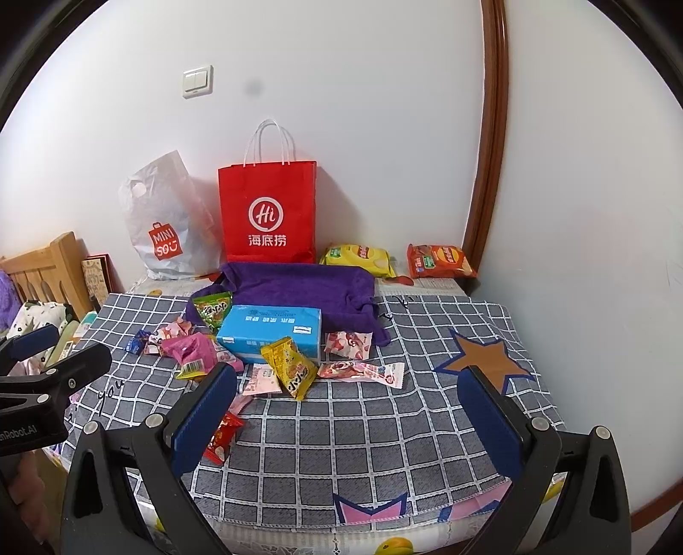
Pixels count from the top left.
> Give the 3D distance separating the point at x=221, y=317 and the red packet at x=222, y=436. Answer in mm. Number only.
206
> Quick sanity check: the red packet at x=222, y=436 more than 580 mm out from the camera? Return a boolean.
false
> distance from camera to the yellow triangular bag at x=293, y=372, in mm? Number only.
331
